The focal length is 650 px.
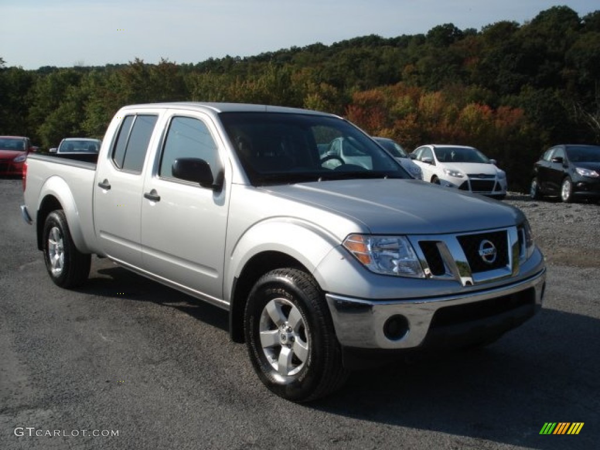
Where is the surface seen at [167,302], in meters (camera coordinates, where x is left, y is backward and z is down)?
(1.29, -6.38, 0.76)

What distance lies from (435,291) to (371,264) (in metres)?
0.38

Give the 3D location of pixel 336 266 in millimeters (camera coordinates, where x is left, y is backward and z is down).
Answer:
(-200, -3635, 233)

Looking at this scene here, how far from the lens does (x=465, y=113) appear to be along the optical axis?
179 ft

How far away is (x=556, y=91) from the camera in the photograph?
64.3 metres

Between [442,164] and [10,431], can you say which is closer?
[10,431]

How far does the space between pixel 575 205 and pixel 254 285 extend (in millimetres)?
13479

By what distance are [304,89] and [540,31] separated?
3493cm

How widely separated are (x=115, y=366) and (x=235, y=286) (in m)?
1.09

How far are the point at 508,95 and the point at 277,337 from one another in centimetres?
6856

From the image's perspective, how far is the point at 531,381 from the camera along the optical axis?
174 inches

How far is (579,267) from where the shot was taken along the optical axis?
27.4ft

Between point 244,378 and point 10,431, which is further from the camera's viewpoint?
point 244,378

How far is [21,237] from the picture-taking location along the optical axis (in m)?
10.2

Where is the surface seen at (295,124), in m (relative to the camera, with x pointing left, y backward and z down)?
(0.04, -5.27, -0.81)

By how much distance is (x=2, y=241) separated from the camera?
9789 millimetres

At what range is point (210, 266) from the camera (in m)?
4.64

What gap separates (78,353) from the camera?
4902 mm

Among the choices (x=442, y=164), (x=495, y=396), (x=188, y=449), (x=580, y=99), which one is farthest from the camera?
(x=580, y=99)

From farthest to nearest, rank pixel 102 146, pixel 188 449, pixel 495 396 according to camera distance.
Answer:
pixel 102 146 → pixel 495 396 → pixel 188 449

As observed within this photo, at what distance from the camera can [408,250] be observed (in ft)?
12.0

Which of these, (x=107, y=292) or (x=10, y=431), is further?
(x=107, y=292)

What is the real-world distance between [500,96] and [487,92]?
3457 mm
